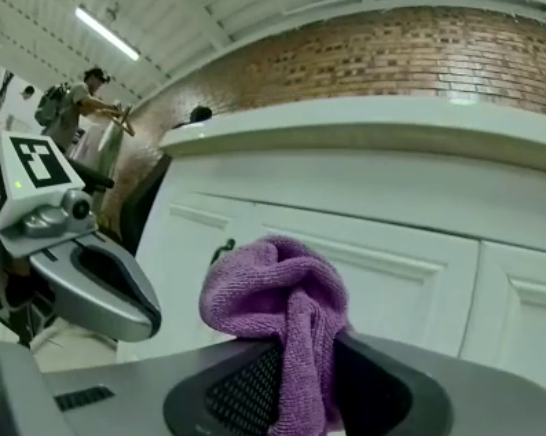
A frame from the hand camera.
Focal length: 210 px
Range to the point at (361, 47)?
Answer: 38.2 in
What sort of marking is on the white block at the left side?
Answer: A black-and-white square fiducial marker
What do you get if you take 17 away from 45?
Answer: 28
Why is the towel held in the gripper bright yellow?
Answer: It's purple, not yellow.
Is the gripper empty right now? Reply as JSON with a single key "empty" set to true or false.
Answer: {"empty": false}
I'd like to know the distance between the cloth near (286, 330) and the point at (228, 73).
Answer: 85.6 in
